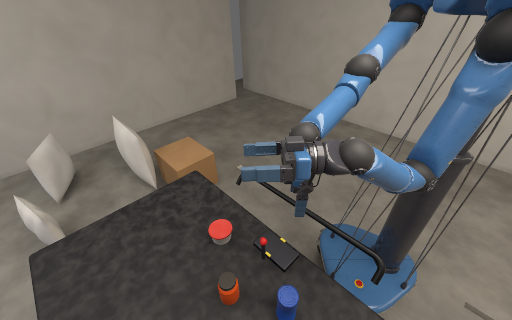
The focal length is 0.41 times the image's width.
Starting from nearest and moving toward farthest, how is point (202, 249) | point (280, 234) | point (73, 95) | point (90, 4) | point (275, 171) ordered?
point (275, 171) → point (202, 249) → point (280, 234) → point (90, 4) → point (73, 95)

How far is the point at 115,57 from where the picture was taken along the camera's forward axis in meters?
2.80

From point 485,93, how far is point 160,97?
358.7 cm

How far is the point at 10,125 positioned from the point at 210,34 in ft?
9.04

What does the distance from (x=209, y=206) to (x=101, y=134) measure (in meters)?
2.69

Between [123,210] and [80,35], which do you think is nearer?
[123,210]

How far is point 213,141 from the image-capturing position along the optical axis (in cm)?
308.5

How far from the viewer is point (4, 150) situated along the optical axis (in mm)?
2438

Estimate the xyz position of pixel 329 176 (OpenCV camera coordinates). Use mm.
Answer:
(798, 179, 2425)

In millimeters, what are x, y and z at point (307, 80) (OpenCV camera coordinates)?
(853, -1317, 3700)

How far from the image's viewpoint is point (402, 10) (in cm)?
78.8

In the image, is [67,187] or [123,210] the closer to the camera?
[123,210]

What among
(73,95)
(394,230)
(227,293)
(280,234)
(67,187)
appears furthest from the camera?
(73,95)

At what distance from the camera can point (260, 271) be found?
885 millimetres

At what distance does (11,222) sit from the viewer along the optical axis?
200.6 centimetres

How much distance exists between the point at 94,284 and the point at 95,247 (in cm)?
18.3

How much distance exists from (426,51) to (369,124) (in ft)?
3.52

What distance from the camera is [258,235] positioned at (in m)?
1.02

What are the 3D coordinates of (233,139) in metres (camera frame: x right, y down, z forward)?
(-0.314, -0.286, 3.118)

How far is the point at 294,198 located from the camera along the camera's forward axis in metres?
2.17

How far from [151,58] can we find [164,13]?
1.982 ft

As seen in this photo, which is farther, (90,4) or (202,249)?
(90,4)

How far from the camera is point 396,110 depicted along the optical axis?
2933mm
